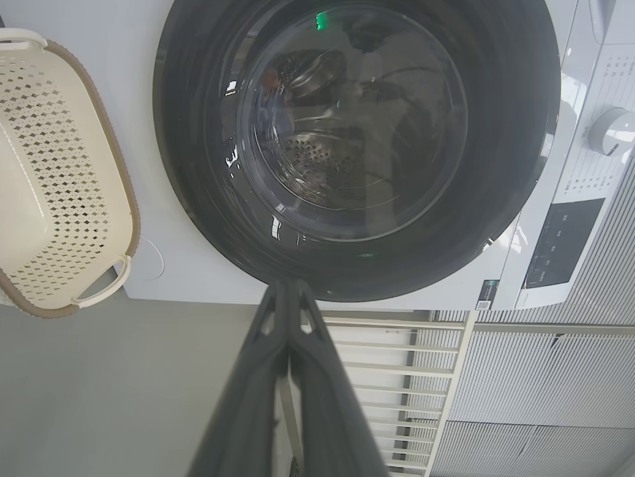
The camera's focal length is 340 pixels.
| pixel x=85, y=126 distance from viewpoint | 41.4 cm. |
| line length the white knob at x=614, y=129 to the door at x=188, y=162 | 48.5 cm. |
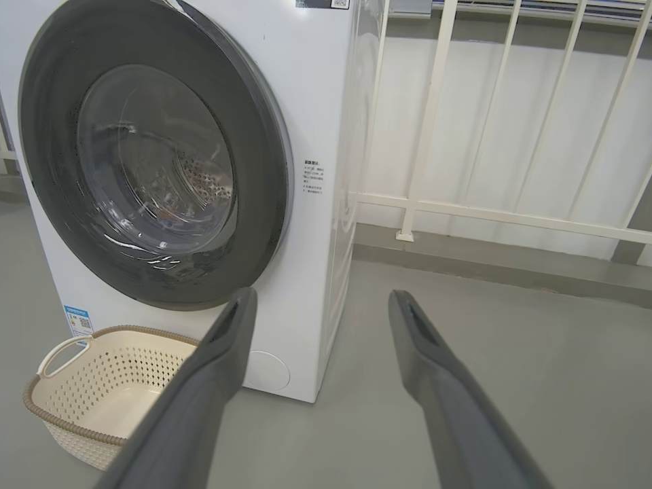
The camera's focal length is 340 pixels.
| the railing at x=523, y=221 distance from viewpoint | 119.1 cm. |
| line length pixel x=591, y=274 to pixel x=572, y=397 | 63.9 cm. |
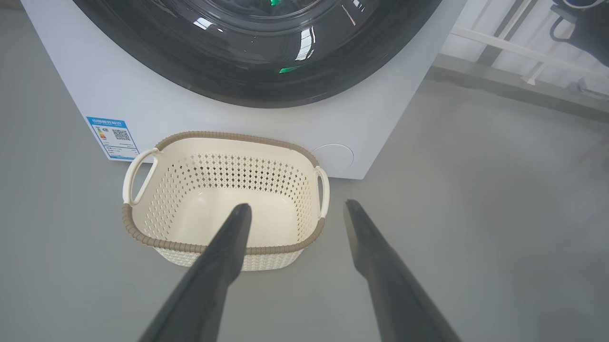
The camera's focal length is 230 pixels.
| the big white boxy washing machine at x=248, y=118 distance from viewpoint | 41.0 cm. |
| line length the cream perforated plastic basket at x=223, y=136 to pixel x=270, y=142 | 8.4 cm. |
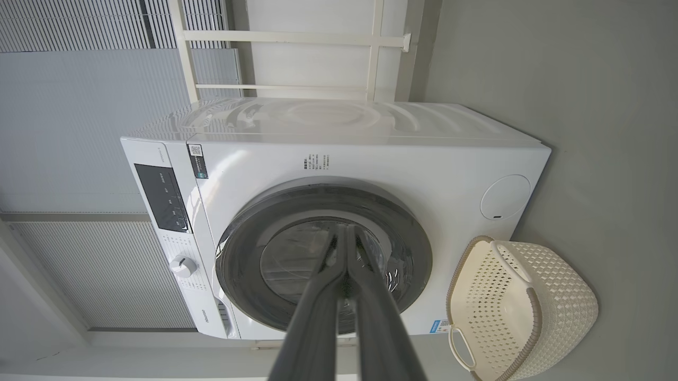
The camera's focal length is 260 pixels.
| the door at x=238, y=259 distance from viewpoint | 51.2 cm. |
| line length the basket at x=567, y=312 to pixel x=137, y=295 | 202.9 cm. |
